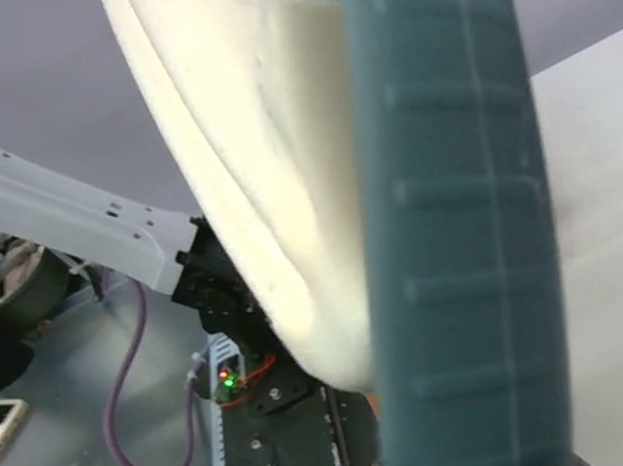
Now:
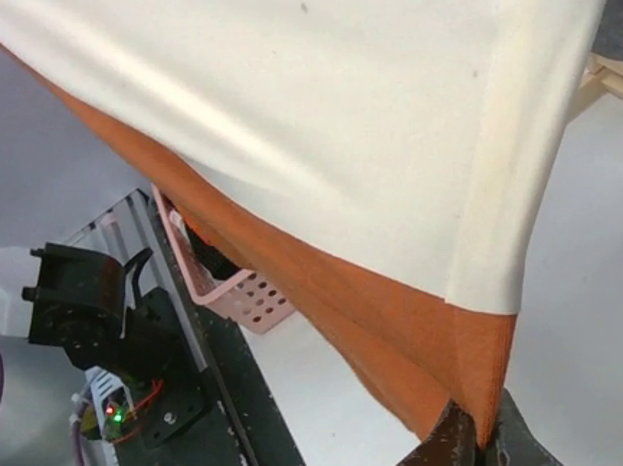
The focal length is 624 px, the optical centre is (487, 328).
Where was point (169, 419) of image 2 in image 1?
[274, 394]
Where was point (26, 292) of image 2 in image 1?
[179, 256]
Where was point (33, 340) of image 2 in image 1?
[175, 298]
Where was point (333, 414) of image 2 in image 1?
hidden
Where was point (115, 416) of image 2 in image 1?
[227, 381]
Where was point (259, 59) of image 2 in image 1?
hidden
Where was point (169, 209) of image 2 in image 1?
hidden
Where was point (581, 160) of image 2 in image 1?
out of view
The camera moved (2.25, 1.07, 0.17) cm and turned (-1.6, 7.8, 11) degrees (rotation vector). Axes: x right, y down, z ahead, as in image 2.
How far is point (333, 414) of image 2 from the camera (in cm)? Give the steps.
Same point in image 1: hidden, so can't triangulate
Estimated depth: about 54.2 cm
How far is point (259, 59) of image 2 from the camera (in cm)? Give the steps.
Same point in image 1: hidden, so can't triangulate
Estimated depth: about 12.5 cm
